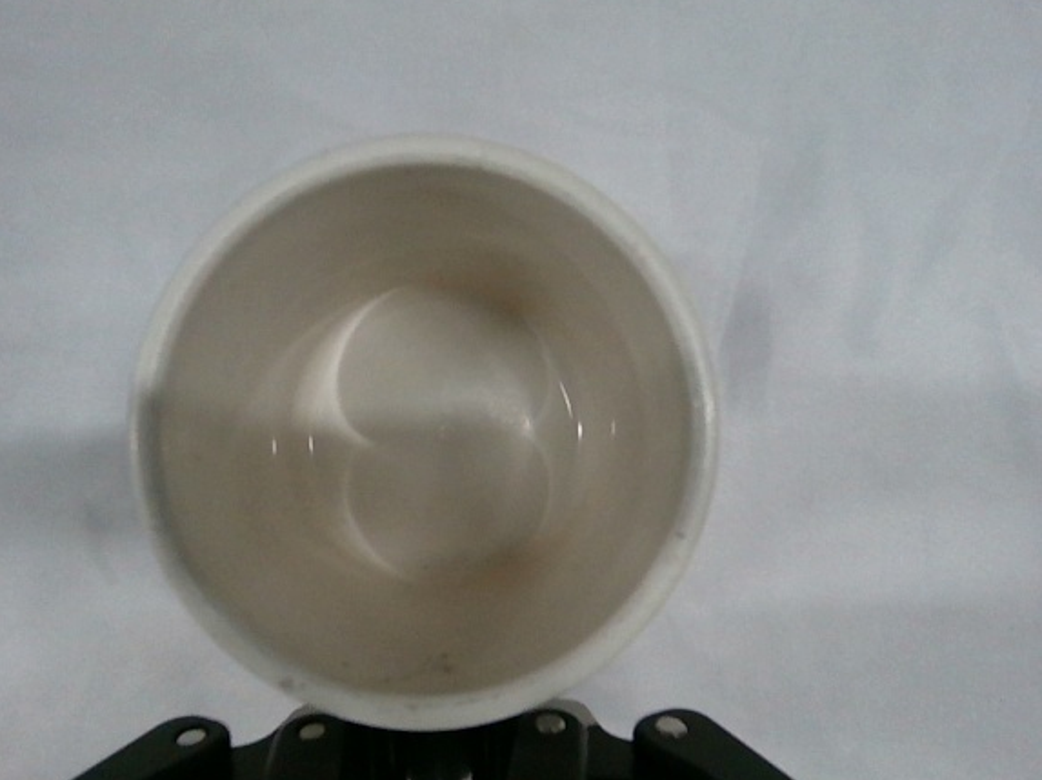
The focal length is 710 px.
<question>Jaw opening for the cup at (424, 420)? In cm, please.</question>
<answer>8.9</answer>
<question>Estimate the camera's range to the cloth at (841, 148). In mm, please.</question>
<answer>192</answer>
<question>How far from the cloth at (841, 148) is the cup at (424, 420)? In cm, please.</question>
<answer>13.6</answer>
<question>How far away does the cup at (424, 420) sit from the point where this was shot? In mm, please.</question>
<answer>175</answer>
